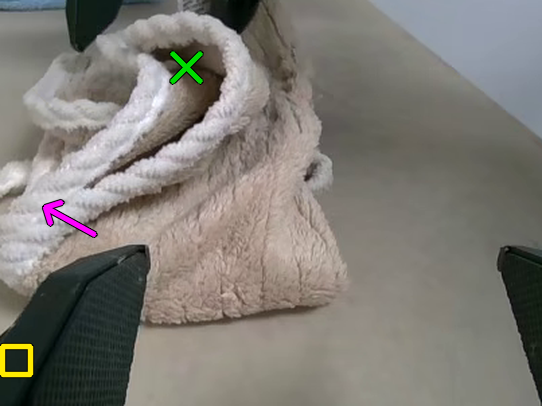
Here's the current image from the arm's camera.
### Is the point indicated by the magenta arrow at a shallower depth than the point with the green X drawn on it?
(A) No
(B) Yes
B

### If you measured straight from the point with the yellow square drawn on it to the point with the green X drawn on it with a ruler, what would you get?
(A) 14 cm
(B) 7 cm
A

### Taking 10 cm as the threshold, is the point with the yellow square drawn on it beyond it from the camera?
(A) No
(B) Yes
A

